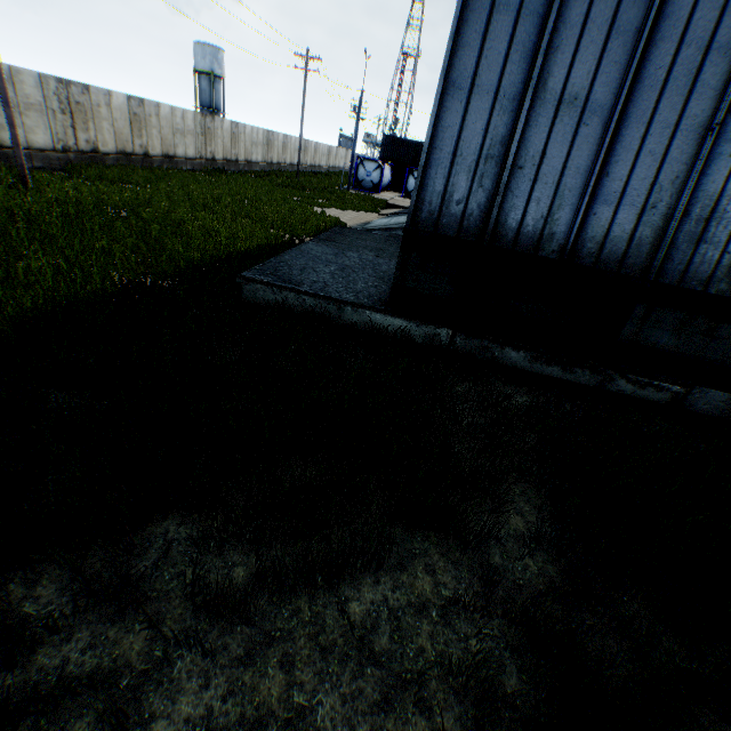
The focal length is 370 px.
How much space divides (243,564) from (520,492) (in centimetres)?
321

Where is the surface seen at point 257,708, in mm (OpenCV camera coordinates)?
(-694, 2208, 2352)

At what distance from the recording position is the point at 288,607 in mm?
2898

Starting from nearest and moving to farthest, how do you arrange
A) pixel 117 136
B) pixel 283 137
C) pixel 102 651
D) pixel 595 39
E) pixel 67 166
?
pixel 102 651, pixel 595 39, pixel 67 166, pixel 117 136, pixel 283 137

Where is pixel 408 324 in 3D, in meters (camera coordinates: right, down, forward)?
(0.84, -0.79, 7.13)

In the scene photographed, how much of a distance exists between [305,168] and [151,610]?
52774mm

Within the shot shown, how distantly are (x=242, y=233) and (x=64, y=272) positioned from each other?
5.61 meters

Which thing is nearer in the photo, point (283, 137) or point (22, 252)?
point (22, 252)

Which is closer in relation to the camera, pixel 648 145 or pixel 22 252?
pixel 648 145

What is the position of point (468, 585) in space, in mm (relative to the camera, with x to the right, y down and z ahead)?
(938, 1996, 3318)

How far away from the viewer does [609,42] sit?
5.63 m

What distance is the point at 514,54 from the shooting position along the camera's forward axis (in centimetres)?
584

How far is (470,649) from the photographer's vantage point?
9.41 feet

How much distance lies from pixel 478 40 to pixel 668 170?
373 cm

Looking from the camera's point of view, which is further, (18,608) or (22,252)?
(22,252)

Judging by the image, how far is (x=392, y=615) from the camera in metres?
2.98

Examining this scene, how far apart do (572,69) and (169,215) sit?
1215 centimetres

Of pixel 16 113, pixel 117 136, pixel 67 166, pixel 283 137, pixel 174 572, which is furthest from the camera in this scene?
pixel 283 137

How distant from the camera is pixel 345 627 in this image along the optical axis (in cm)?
284

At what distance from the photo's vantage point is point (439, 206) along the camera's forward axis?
654 cm

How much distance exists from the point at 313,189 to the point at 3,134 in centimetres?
1959

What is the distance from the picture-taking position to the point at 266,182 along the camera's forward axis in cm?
2647

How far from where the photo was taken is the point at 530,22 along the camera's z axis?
5703 millimetres
